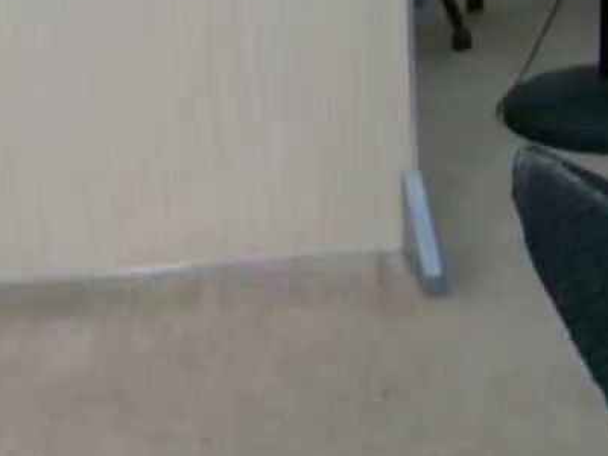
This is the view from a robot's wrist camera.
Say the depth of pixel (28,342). 112.5 cm
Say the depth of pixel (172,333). 112.6 cm
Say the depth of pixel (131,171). 123.0 cm
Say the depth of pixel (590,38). 226.8 cm
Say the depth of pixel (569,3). 263.0 cm
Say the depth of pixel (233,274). 126.7 cm
